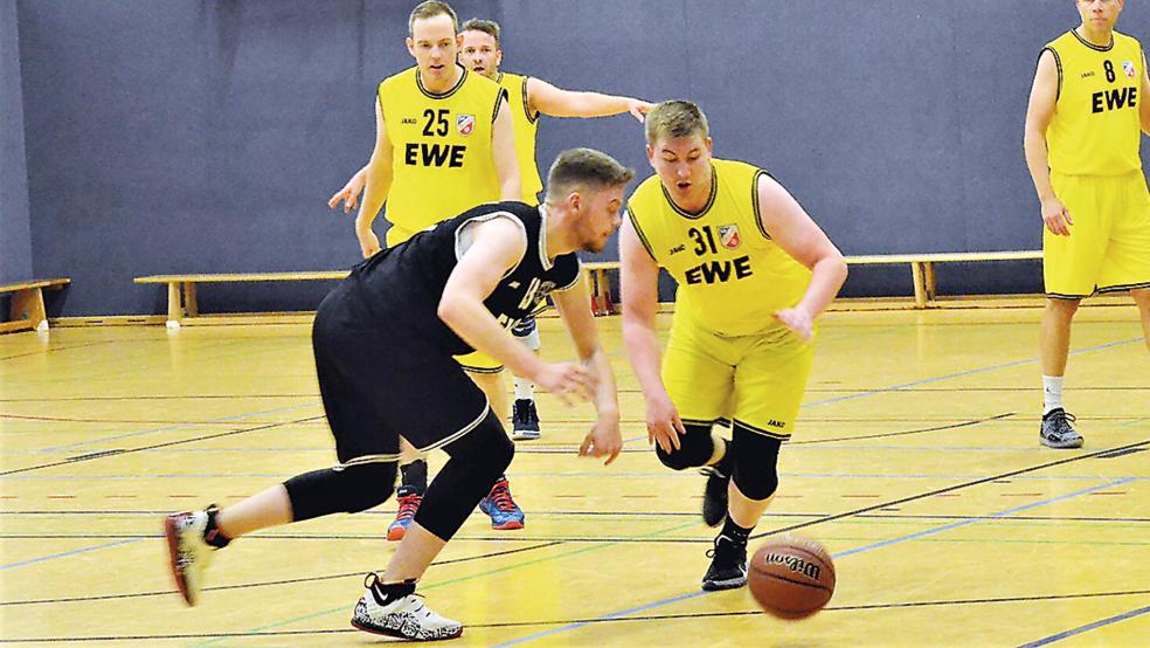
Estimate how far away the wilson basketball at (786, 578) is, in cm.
875.8
